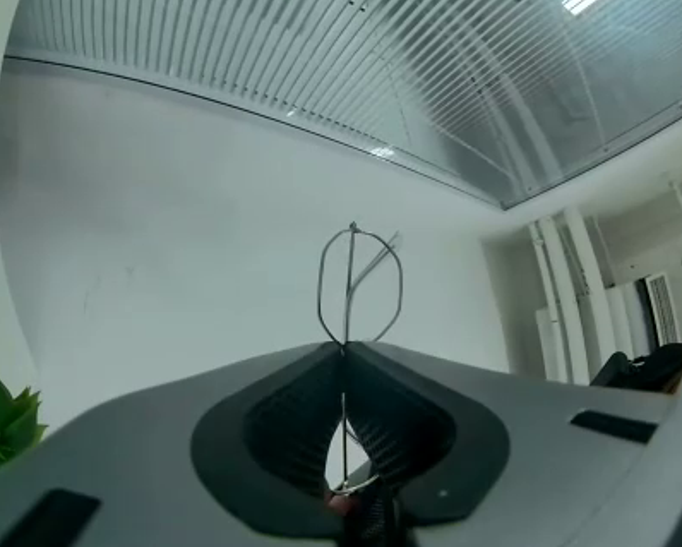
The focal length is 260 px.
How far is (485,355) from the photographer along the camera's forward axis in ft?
4.156

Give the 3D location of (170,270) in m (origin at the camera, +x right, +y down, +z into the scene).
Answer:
(-0.400, 0.006, 0.559)

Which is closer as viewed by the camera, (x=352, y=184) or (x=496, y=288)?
(x=352, y=184)

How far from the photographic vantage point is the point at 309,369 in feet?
0.302

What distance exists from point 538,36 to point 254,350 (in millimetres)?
937

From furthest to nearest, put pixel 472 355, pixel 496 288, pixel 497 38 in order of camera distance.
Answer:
1. pixel 496 288
2. pixel 472 355
3. pixel 497 38

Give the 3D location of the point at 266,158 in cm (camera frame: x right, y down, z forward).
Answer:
(-18.3, -26.9, 56.4)

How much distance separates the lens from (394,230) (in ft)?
3.358

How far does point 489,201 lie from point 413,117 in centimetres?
68.2

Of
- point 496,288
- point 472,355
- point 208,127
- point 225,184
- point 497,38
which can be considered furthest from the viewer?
point 496,288

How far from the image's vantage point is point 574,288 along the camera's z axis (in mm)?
1218

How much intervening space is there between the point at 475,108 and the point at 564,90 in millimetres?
256

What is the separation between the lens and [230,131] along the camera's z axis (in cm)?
46.9

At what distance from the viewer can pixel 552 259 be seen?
48.58 inches

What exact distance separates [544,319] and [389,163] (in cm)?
142.9

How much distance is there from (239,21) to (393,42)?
25.8cm

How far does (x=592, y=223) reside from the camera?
1.304 meters

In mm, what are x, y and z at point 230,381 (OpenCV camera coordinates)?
(-35, 35, 79)

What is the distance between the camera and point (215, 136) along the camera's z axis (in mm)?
473

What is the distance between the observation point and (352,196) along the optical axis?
2.543 ft

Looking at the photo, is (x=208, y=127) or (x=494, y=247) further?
(x=494, y=247)

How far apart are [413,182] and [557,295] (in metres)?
1.230

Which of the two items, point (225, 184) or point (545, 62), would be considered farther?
point (225, 184)
